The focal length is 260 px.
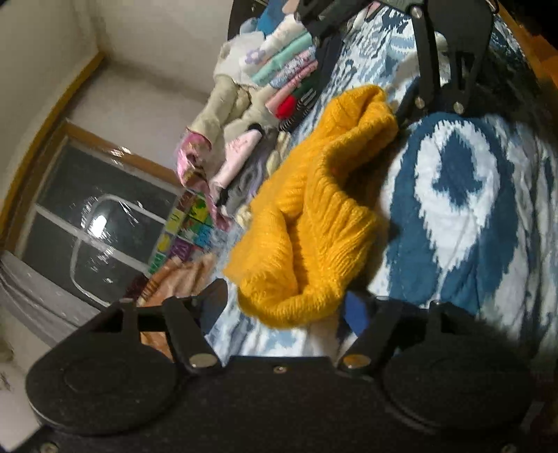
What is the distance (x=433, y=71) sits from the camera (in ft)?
0.38

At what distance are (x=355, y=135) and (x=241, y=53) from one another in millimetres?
1143

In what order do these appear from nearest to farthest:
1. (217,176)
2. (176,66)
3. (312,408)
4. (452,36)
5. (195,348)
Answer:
(312,408)
(195,348)
(452,36)
(217,176)
(176,66)

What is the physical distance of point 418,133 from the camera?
148 millimetres

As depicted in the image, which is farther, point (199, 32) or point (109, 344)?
point (199, 32)

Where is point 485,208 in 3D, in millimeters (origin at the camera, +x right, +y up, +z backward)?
(98, 8, -96)

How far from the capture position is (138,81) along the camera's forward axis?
188.8 centimetres

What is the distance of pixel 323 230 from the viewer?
5.61 inches

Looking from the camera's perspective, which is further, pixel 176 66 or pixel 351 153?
pixel 176 66

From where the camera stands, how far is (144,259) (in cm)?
174.0

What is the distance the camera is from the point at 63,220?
1.57 meters

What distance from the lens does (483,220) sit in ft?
0.31

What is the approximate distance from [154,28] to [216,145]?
1339 mm

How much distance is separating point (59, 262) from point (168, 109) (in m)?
1.58

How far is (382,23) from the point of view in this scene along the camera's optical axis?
290 mm

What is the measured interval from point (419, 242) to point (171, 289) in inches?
47.43

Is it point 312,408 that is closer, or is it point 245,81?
point 312,408

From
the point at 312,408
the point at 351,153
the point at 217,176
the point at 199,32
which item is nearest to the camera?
the point at 312,408

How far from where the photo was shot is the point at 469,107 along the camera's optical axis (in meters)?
0.12

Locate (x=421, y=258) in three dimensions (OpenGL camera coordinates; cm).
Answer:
(6.8, -1.6, -11.3)

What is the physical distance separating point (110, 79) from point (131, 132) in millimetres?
718

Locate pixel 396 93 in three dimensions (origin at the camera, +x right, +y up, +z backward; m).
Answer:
(0.099, 0.112, -0.187)

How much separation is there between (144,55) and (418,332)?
2456mm
